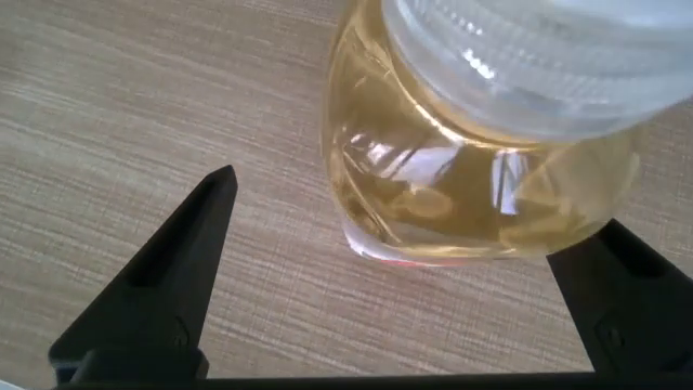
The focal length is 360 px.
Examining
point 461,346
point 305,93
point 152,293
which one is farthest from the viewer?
point 305,93

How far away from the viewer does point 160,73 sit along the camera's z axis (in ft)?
0.735

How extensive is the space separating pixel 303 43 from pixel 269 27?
0.089 feet

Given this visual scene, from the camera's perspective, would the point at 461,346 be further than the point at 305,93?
No

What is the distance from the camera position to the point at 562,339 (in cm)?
16.9

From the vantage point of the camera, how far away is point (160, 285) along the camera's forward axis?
0.076m

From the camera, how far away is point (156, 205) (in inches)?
7.84

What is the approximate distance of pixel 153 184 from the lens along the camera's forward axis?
203mm

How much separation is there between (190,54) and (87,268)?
0.141 meters

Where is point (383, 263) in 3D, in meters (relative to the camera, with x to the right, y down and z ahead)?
(0.020, 0.037, 0.185)

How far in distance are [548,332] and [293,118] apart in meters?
0.175

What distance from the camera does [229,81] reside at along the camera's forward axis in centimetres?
21.9

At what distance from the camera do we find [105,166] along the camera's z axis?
20.8cm

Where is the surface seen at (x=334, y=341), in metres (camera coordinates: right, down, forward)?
(-0.006, 0.074, 0.174)

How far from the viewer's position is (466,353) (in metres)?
0.169

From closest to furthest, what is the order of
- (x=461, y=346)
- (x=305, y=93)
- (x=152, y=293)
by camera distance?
(x=152, y=293) → (x=461, y=346) → (x=305, y=93)

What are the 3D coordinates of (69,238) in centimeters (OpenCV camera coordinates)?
(-15.5, 2.6, 19.7)

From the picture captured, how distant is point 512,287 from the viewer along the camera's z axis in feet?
0.579

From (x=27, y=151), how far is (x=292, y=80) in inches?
6.60

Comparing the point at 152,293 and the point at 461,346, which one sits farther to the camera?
the point at 461,346

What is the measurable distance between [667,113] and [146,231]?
29.9cm

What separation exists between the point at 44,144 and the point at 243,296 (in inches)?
6.23

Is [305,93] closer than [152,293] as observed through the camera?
No
